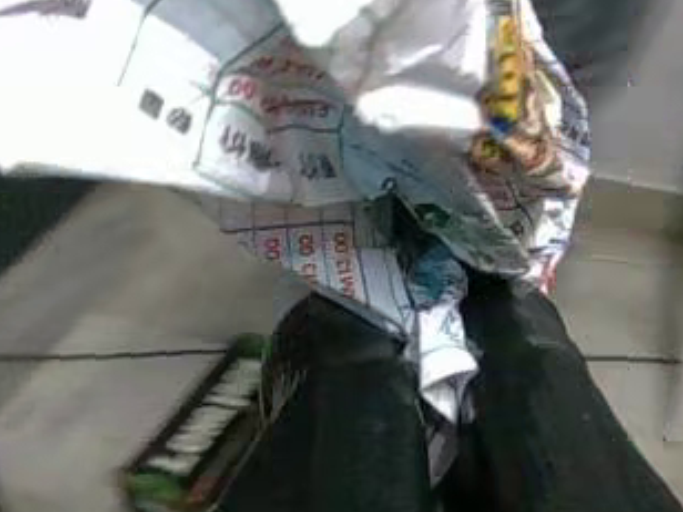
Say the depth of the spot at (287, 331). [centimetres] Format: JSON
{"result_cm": 8}

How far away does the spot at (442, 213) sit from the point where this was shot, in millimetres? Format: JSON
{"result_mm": 76}

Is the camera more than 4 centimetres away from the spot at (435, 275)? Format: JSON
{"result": true}

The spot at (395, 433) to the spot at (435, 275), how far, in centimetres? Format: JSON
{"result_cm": 2}

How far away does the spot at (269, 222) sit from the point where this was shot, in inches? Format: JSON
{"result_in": 3}

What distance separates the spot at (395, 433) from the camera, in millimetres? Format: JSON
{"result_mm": 64}

